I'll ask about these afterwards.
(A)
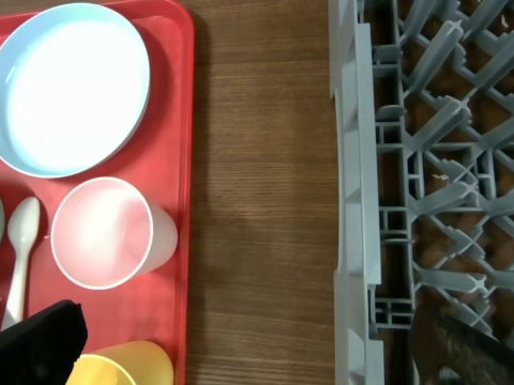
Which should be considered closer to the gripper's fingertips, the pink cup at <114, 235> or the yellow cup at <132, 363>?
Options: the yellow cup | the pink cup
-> the yellow cup
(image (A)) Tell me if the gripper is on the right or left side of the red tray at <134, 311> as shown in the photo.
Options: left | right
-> right
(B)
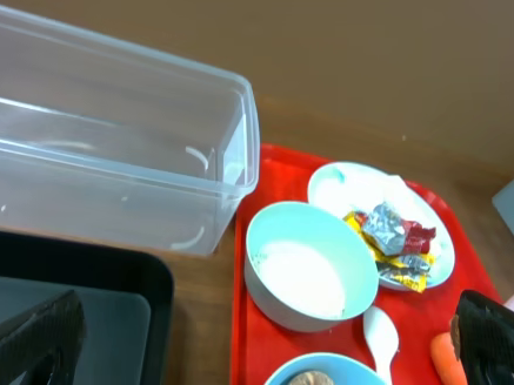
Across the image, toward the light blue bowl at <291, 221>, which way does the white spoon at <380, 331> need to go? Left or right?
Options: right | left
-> left
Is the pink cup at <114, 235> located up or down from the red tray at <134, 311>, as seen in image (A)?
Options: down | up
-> up
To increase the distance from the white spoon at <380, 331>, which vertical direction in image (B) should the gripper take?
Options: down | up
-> up
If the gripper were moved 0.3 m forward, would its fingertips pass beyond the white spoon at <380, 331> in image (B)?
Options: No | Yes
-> Yes
